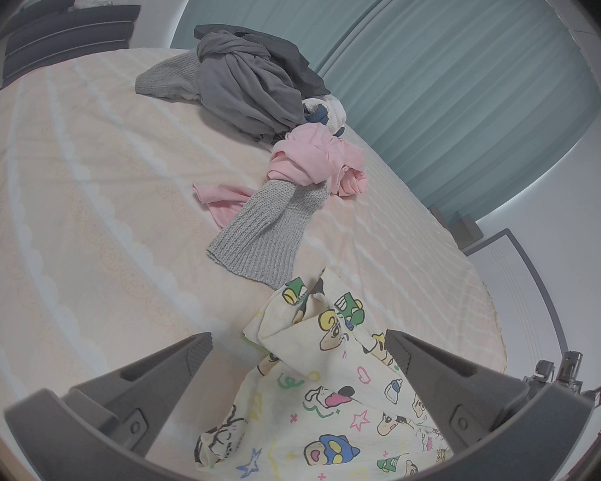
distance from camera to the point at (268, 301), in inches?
6.4
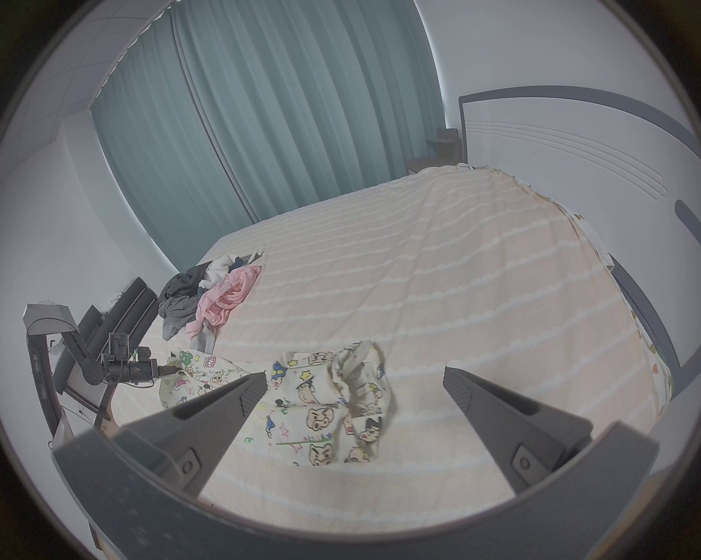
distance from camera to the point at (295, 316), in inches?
19.2
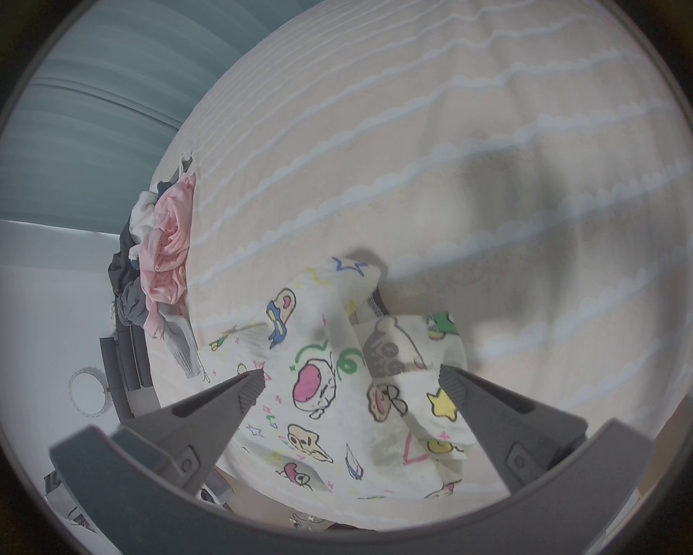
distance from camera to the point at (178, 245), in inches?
12.0
